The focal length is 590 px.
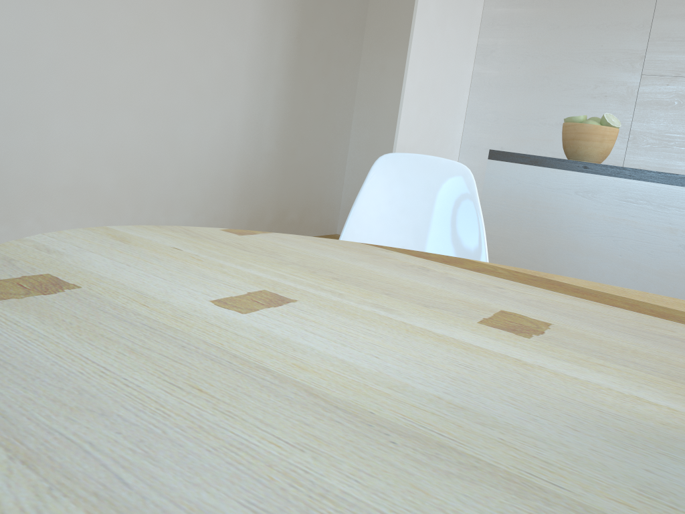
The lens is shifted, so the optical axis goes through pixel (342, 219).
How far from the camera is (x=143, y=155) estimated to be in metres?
3.68

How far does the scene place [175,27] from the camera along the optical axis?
12.1 feet

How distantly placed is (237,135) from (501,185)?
2.48 m

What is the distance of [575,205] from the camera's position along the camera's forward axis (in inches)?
85.9

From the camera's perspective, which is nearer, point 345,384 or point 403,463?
point 403,463

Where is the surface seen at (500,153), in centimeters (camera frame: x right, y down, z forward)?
(62, -26, 233)

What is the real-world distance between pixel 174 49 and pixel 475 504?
12.4 feet

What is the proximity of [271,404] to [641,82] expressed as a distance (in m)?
3.88

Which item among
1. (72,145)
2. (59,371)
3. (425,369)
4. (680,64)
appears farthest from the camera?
(680,64)

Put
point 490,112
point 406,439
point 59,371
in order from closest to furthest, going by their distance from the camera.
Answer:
point 406,439 → point 59,371 → point 490,112

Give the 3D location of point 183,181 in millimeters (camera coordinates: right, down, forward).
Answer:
(-1070, -255, 3988)

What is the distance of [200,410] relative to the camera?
1.27ft

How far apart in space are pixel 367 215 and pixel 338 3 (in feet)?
12.9

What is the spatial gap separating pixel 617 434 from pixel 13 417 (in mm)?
411

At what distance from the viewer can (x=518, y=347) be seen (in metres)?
0.62

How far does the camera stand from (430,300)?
75cm

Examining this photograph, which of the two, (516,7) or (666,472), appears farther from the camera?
(516,7)

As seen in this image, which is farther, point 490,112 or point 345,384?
point 490,112

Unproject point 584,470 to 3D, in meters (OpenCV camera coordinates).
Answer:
(0.16, 0.16, 0.38)

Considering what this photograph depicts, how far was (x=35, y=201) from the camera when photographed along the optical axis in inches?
125

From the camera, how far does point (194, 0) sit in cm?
378

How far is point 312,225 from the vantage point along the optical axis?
5.32 m

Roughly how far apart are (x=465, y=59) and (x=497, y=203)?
206cm
